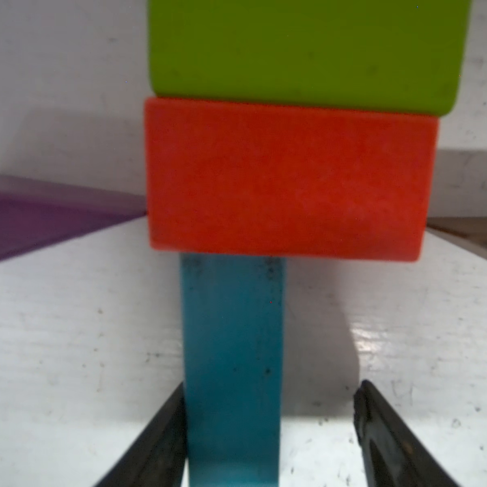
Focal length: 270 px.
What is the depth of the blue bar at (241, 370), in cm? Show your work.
Actual size ≈ 2.8 cm
Opposite edges: (184, 370), (282, 370)
Size in the image = 282 − 184 = 98 px
Distance from the camera = focal length × actual size / size in the image = 270 × 2.8 / 98 = 7.7 cm
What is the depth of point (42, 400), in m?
0.097
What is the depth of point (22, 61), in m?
0.076
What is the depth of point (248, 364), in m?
0.079
